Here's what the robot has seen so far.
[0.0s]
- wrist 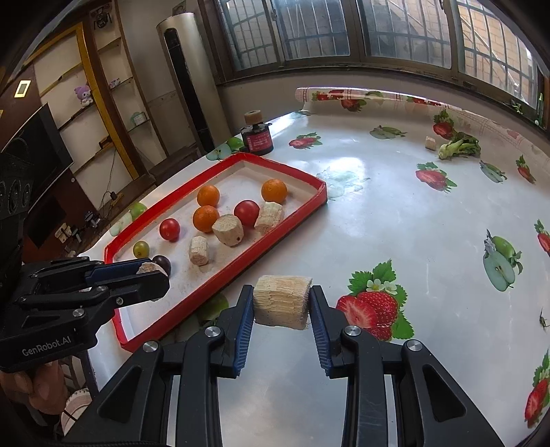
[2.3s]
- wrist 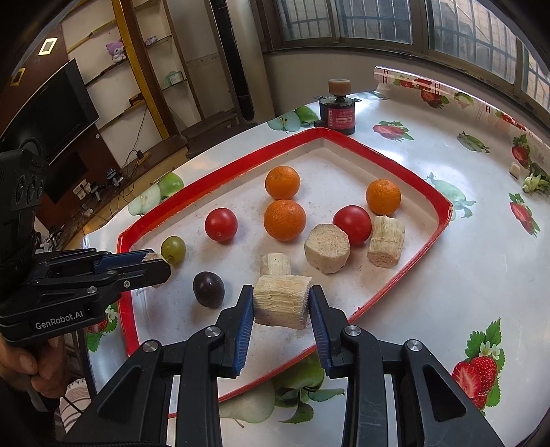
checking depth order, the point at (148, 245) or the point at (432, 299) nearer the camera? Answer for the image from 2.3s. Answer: point at (432, 299)
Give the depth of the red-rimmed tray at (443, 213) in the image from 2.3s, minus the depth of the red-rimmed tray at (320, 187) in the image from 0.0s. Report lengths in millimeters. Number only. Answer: -90
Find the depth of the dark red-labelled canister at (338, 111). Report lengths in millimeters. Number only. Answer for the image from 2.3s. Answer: 270
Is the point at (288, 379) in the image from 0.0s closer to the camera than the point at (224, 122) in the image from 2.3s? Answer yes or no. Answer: Yes.
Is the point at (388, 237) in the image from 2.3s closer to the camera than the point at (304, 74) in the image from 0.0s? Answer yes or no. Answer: Yes.
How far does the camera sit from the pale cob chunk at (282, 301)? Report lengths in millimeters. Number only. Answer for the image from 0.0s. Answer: 109
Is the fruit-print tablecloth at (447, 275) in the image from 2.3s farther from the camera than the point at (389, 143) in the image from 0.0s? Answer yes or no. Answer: No.
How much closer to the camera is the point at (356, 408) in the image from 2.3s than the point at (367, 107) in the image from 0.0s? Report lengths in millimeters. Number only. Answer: 424
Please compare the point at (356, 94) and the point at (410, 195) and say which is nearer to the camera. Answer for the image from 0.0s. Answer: point at (410, 195)
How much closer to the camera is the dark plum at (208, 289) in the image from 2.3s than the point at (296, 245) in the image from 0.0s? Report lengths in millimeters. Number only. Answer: 85
